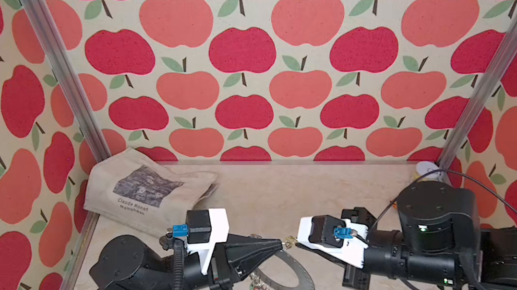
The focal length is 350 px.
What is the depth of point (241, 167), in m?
1.23
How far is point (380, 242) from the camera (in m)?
0.42
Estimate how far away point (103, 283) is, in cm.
39.3
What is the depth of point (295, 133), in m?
1.19
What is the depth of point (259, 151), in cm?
125.5
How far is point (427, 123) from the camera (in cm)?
116.5
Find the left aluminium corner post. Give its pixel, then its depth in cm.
(62, 63), 96.9 cm
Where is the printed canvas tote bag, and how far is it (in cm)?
(122, 185), 106.5 cm
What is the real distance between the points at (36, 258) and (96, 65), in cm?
55.5
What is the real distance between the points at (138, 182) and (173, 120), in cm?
23.7
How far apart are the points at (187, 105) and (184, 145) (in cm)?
16.3
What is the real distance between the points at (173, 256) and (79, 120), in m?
0.83
